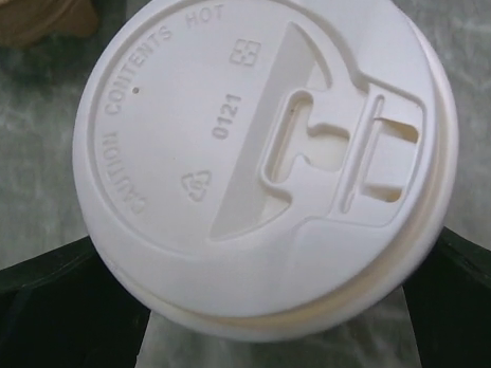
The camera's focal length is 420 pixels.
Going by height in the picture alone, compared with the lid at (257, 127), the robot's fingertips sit lower.
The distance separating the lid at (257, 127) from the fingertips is 6.9cm.
